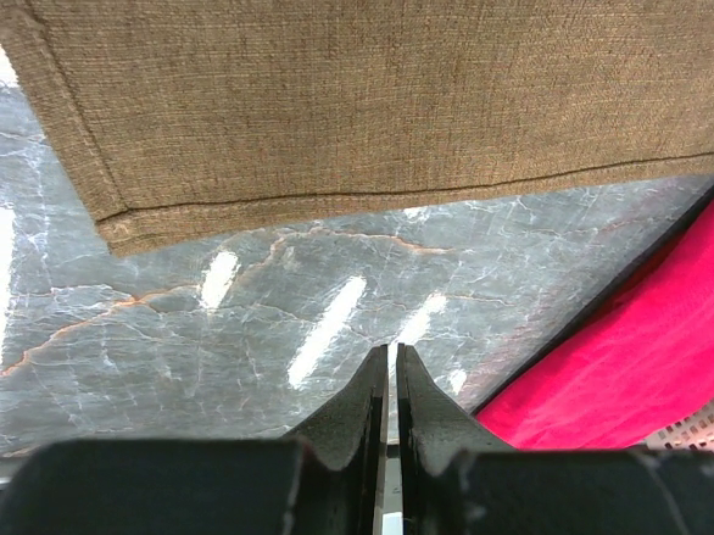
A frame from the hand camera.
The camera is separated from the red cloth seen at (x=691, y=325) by 30 cm.
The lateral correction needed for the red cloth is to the right.
